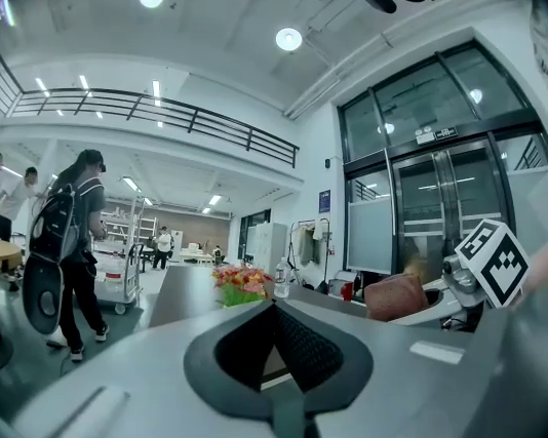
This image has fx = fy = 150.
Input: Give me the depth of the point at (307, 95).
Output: 3.431 meters
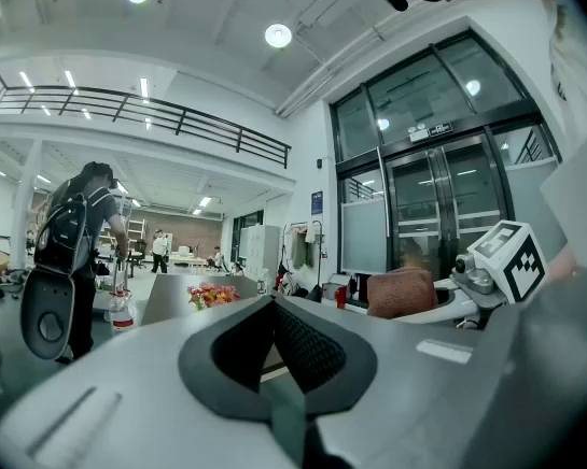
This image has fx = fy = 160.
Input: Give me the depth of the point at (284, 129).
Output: 4.041 meters
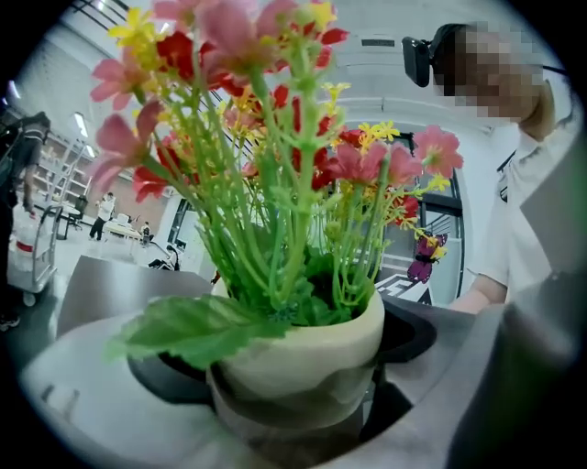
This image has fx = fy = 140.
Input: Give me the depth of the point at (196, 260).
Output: 2.768 meters
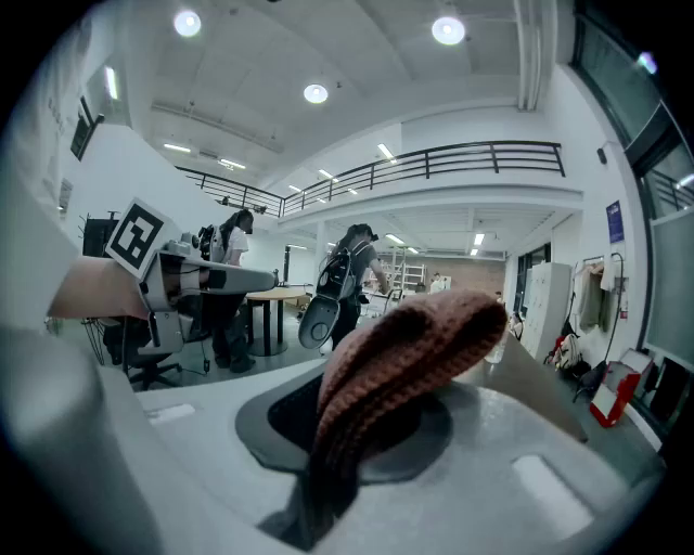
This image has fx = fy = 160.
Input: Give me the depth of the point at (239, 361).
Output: 1.367 meters
